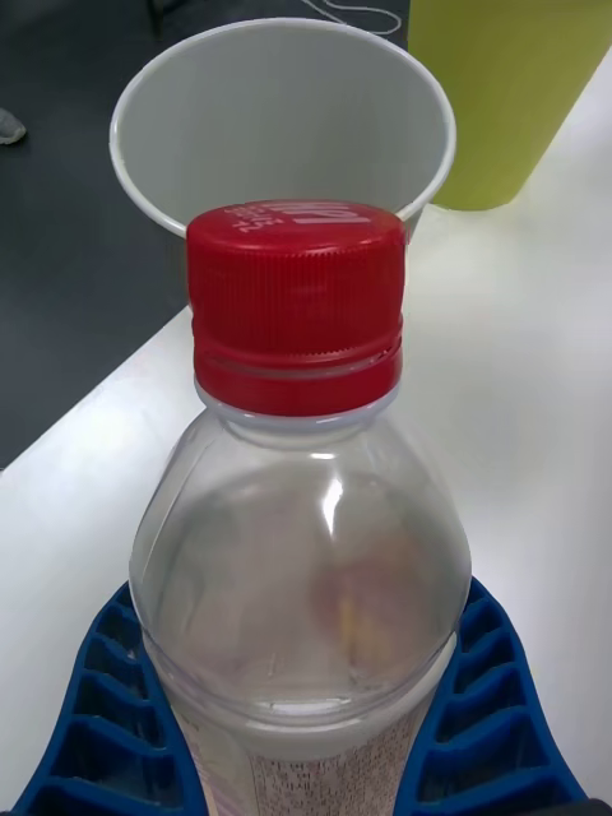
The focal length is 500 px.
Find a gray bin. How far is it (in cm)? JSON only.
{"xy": [282, 142], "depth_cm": 41.6}
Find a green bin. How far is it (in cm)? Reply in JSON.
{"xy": [511, 89], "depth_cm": 43.1}
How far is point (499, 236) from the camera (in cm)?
55.9
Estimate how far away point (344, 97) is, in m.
0.373
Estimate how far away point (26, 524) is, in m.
0.431
